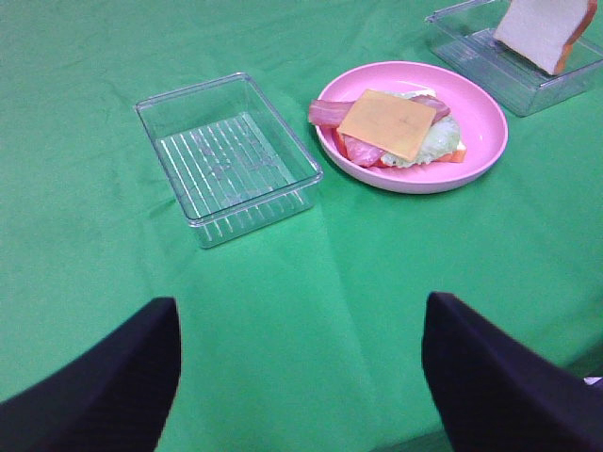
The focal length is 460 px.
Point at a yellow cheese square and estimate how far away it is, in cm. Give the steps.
Pixel: (392, 122)
Edge pixels: (353, 106), (425, 136)
Apparent size = √((425 − 353)² + (136 − 106)²) = 78 px
Real size ≈ 8.3 cm
Depth = focal length × real size / apparent size = 460 × 8.3 / 78 = 48.9 cm
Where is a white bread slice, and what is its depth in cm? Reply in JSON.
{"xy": [541, 28], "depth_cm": 60.5}
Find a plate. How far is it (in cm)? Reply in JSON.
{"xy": [478, 113], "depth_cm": 54.3}
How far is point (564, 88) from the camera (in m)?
0.56
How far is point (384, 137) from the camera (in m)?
0.48
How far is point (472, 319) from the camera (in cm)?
10.1
